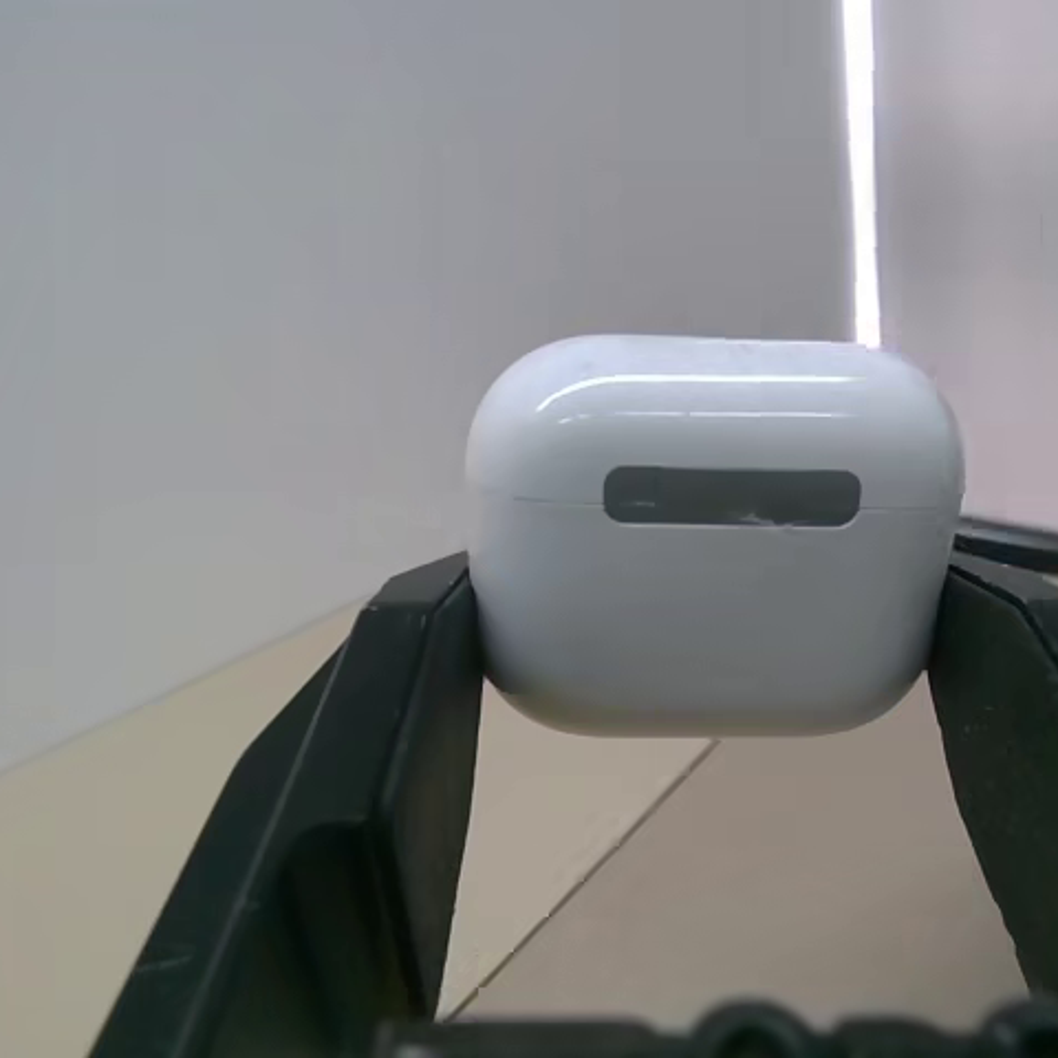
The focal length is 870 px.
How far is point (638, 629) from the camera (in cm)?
8.6
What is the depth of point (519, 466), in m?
0.080
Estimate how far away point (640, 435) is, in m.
0.080
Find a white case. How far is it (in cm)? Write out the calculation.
Position in the image: (679, 574)
Edges: (470, 530), (948, 543)
Apparent size = √((948 - 470)² + (543 - 530)²) = 478 px
Physical size ≈ 4.6 cm
Distance = focal length · physical size / apparent size = 870 · 4.6 / 478 = 8.4 cm
